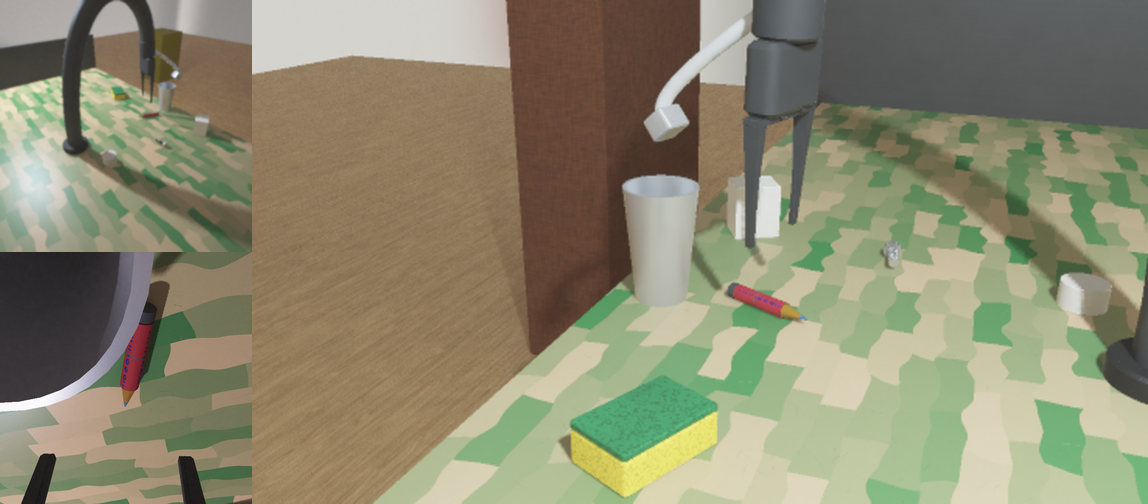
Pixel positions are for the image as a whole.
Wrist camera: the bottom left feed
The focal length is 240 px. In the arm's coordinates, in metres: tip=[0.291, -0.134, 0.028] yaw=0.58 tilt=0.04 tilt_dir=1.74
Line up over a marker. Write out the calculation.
Marker: pixel (137, 353)
Going straight down, the gripper lands at: (120, 364)
Error right in the picture ≈ 0.011 m
Error up in the picture ≈ 0.021 m
Picture right, in the arm's axes = (cos(yaw), sin(yaw)) = (cos(0.58), sin(0.58)) = (0.836, 0.548)
Picture up, in the arm's axes = (-sin(yaw), cos(yaw)) = (-0.548, 0.836)
Move = error right × picture right + error up × picture up = 0.011 × (0.836, 0.548) + 0.021 × (-0.548, 0.836) = (-0.002, 0.024) m
New position = tip + move = (0.291, -0.134) + (-0.002, 0.024) = (0.289, -0.110) m
Length of the move = √((-0.002)² + 0.024²) = 0.024 m
Lined up to begin with (within 0.02 m)? 0.024 ≥ 0.02, so no
